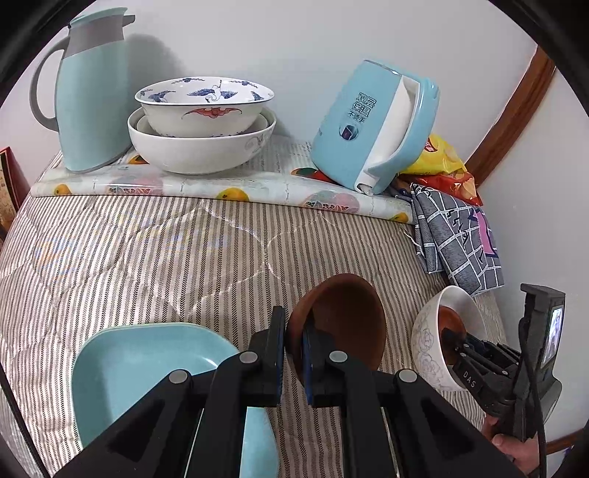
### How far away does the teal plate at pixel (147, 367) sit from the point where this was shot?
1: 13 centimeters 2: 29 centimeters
1

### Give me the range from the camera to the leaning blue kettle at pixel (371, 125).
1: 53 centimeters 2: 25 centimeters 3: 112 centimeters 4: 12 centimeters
2

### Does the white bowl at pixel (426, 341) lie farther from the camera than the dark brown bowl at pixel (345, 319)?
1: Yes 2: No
1

